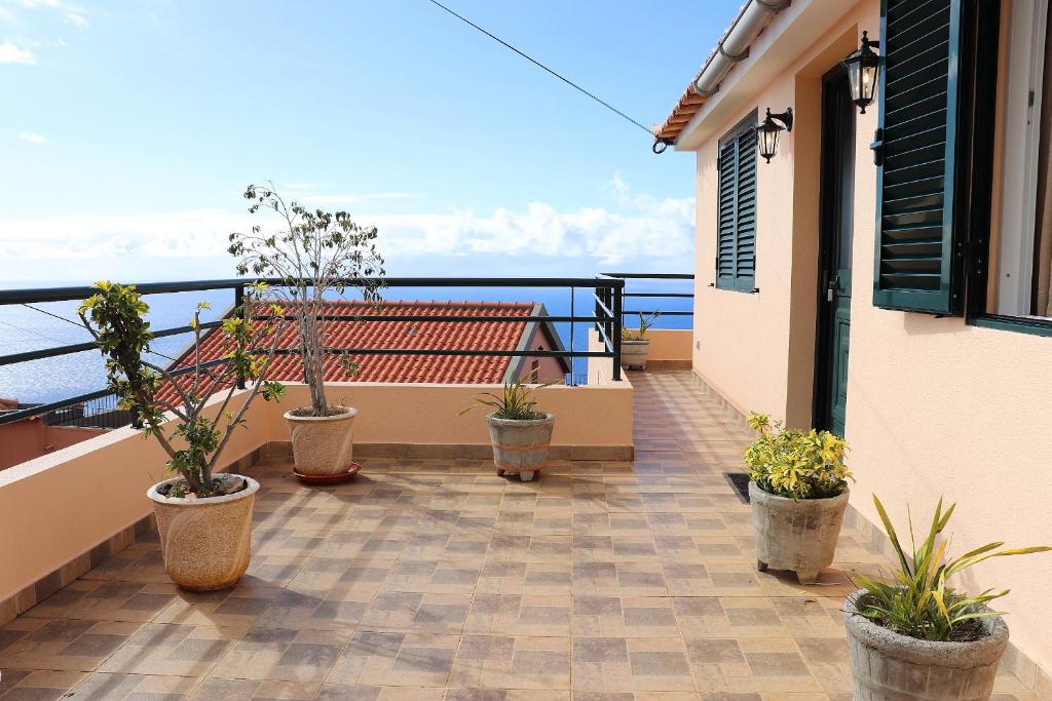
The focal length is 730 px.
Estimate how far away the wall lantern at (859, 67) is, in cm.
339.6
